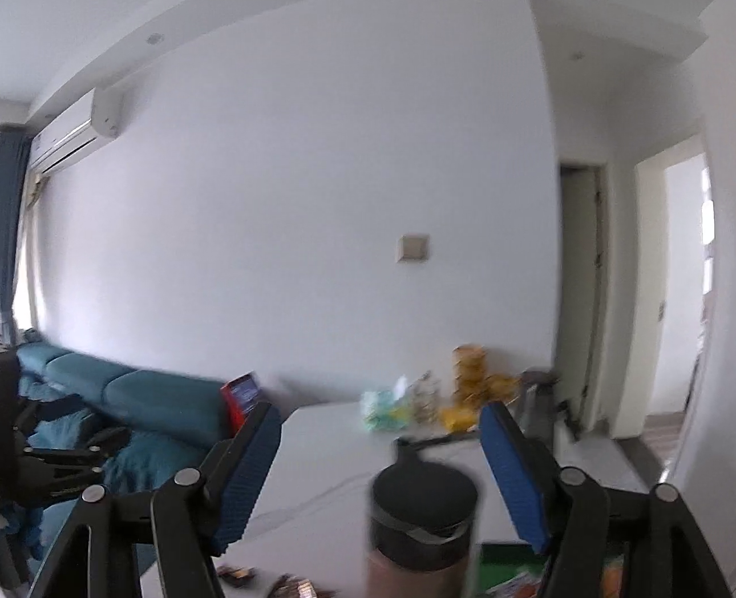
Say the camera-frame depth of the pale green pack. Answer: 0.933 metres
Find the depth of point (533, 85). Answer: 0.917 metres
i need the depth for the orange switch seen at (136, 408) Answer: no orange switch in view
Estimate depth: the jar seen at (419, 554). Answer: 0.284 metres
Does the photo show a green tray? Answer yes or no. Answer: yes
